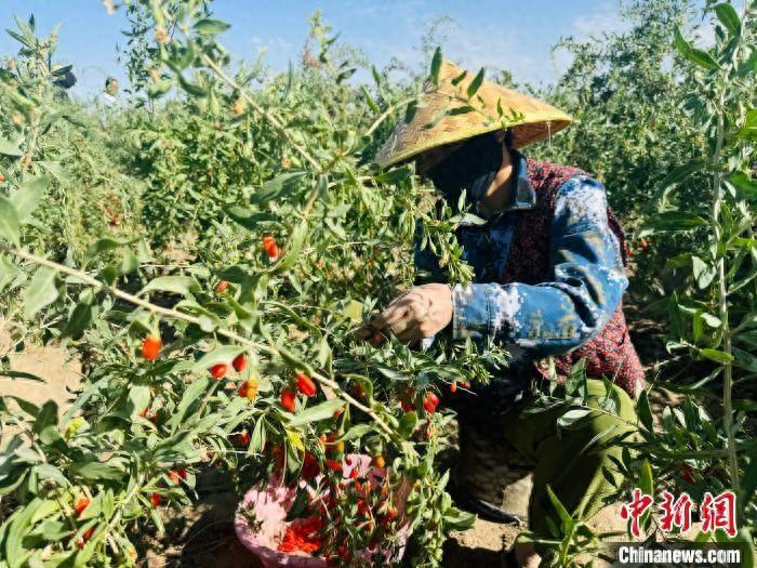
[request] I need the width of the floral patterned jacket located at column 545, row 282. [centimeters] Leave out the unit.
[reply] 45.8
